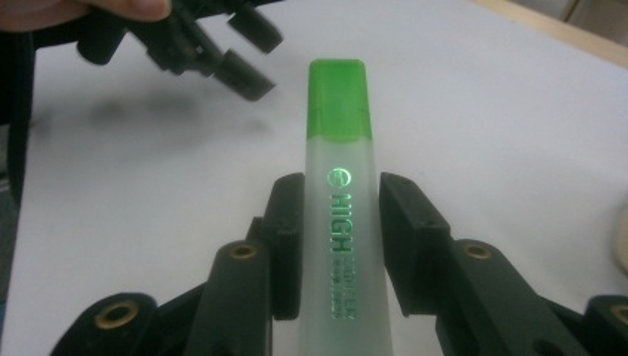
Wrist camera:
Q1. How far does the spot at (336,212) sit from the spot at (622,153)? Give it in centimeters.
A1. Just about 25.7 cm.

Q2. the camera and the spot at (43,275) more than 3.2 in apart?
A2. yes

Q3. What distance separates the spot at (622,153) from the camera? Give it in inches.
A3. Roughly 9.0 in.

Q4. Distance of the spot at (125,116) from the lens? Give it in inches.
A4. Looks like 10.5 in.

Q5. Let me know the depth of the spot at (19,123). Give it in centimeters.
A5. 26.3 cm or so.

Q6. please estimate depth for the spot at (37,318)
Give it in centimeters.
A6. That's 16.5 cm.

